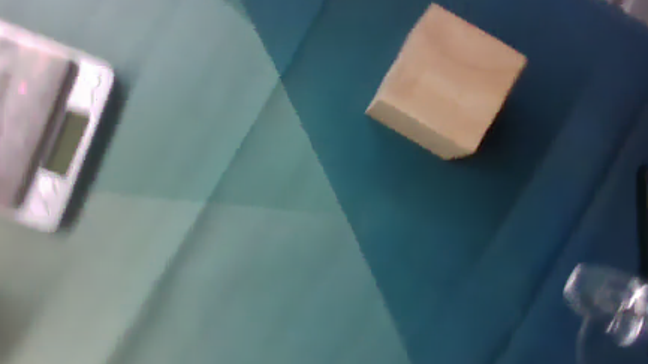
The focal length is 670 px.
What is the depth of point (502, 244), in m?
0.42
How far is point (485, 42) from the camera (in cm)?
36.2
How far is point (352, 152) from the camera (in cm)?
41.7
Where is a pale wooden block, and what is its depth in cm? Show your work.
Position in the image: (455, 69)
Endpoints: (397, 56), (496, 114)
Apparent size = √((496 - 397)² + (114 - 56)²) = 115 px
Actual size ≈ 6.1 cm
Depth = focal length · actual size / apparent size = 670 · 6.1 / 115 = 35.5 cm
